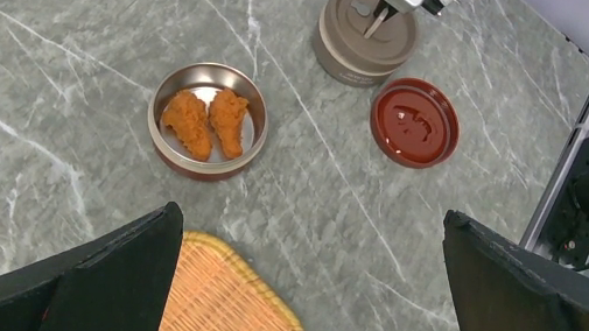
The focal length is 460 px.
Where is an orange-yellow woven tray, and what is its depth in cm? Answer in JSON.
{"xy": [221, 308], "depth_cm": 43.1}
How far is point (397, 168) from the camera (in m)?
0.555
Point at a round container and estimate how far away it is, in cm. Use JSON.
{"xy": [205, 79], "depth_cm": 47.2}
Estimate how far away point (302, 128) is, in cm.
53.1
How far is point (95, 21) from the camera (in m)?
0.493
